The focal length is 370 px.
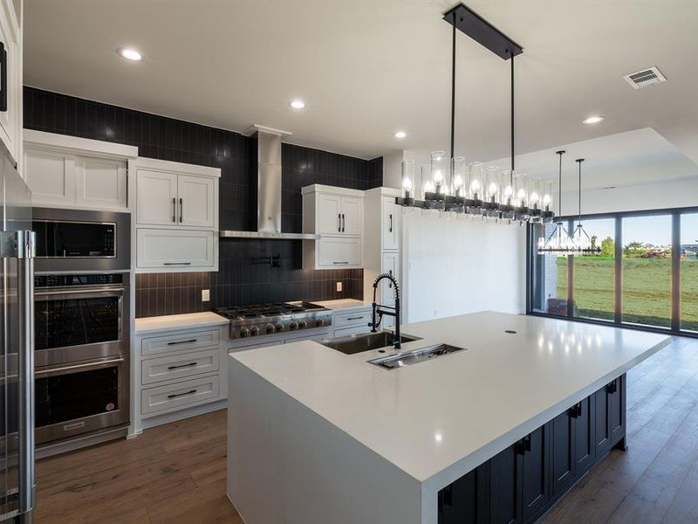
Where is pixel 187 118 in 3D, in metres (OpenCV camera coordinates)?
(-1.64, -1.45, 3.65)

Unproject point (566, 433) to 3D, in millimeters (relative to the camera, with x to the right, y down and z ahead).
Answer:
(1334, 1054, 2303)

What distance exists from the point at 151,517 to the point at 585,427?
2784 mm

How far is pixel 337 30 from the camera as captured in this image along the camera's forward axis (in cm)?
225

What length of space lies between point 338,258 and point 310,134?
1498mm

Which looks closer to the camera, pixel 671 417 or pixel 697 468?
pixel 697 468

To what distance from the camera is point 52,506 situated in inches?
84.6

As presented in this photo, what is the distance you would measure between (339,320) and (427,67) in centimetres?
271

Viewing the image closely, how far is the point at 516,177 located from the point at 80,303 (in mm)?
3460

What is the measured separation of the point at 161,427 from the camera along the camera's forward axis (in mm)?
3150

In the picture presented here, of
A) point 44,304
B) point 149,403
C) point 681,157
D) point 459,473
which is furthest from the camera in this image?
point 681,157

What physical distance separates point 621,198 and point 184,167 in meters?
7.82

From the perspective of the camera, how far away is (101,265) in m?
2.76

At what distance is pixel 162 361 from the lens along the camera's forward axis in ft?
10.2

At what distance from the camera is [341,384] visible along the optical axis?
68.0 inches

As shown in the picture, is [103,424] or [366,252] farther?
[366,252]

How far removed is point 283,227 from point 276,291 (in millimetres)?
778

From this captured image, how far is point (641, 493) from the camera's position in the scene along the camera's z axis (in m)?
2.44

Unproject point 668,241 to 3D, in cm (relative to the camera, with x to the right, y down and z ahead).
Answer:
(588, -38, 698)

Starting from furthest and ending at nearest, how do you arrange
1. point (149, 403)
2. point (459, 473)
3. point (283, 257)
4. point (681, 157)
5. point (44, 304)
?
point (681, 157), point (283, 257), point (149, 403), point (44, 304), point (459, 473)

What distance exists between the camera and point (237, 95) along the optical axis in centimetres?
314

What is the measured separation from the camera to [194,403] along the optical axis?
3.31 m

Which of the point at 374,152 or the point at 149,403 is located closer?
the point at 149,403
